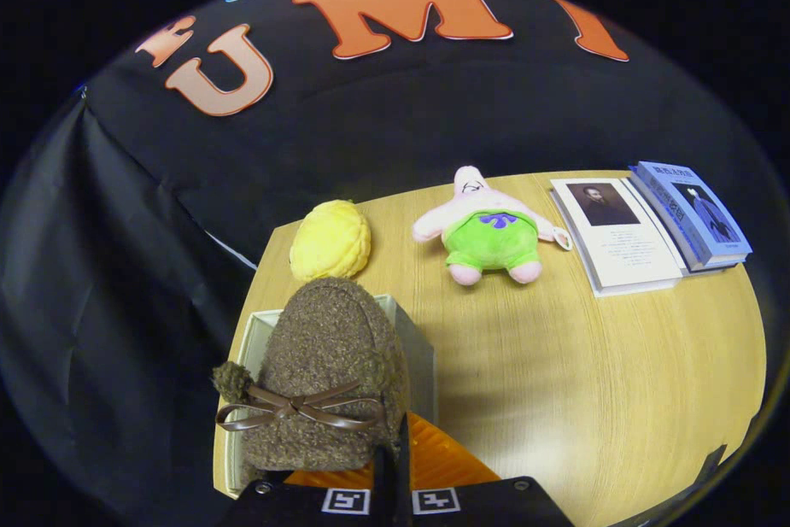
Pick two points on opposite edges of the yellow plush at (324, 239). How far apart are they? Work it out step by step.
Physical size: about 13.1 cm
Opposite edges: (293, 243), (370, 235)
Size in pixels = sqrt((370 - 293)^2 + (243 - 235)^2) = 77 px
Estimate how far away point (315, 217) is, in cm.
45.8
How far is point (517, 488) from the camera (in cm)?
6.1
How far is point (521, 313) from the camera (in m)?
0.368
